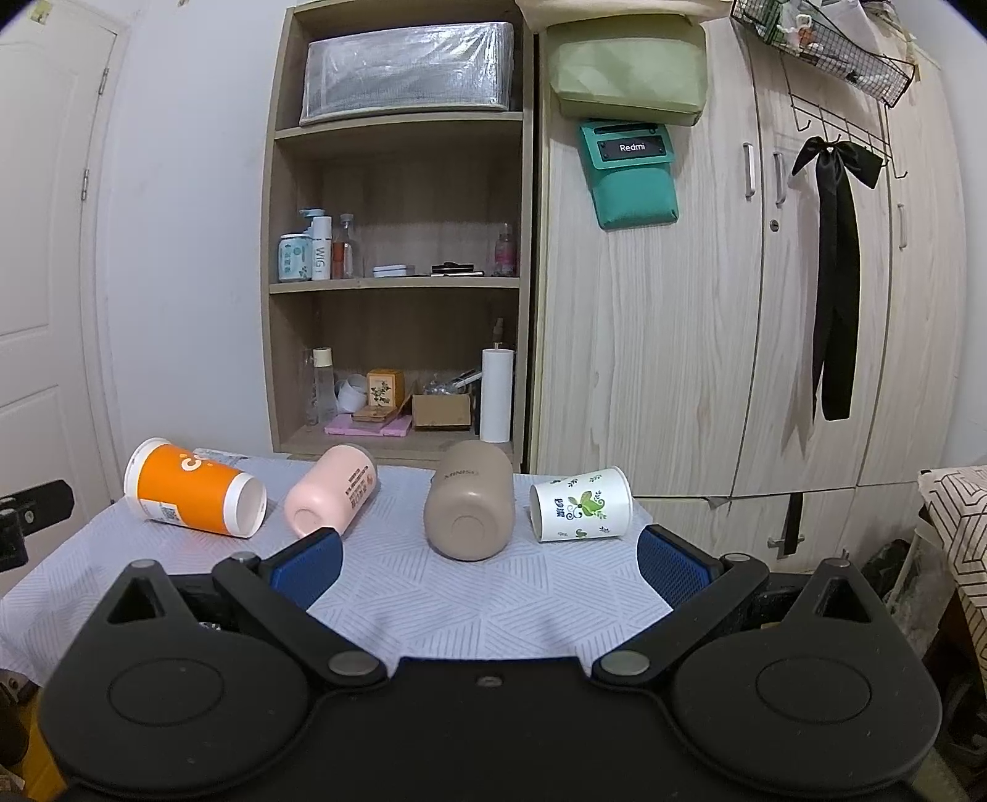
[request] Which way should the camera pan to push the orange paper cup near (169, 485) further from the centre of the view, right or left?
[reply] Right.
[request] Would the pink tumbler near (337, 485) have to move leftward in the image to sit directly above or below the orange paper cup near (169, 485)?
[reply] Yes.
